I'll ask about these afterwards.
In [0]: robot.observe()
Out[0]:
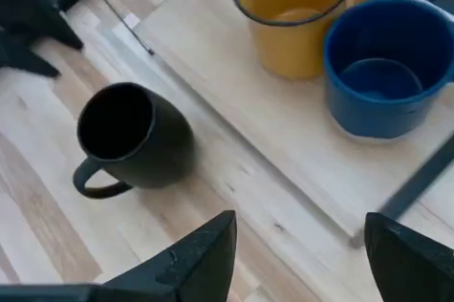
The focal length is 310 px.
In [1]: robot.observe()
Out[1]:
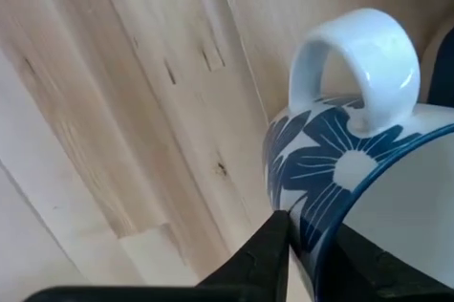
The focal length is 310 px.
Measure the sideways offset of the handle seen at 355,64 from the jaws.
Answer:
For the handle seen at 355,64: 0.012 m right.
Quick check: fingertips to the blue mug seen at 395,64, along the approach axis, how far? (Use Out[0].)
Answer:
It's 0.243 m.
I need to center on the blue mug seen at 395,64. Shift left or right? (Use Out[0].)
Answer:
Easy: right.
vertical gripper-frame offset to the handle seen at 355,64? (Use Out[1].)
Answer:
Offset is 0.054 m up.
